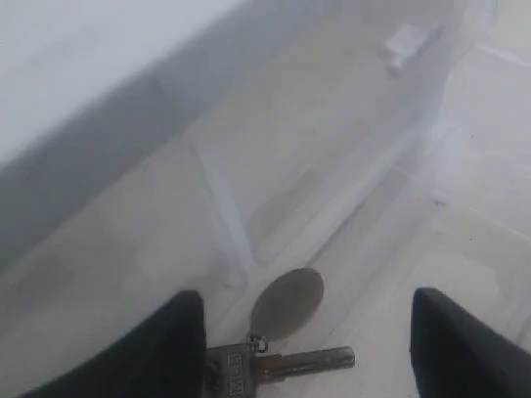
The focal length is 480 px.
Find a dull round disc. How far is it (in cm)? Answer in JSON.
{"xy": [289, 302], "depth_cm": 31.2}
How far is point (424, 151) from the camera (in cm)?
37.6
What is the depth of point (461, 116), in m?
0.394
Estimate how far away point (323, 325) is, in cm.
30.1
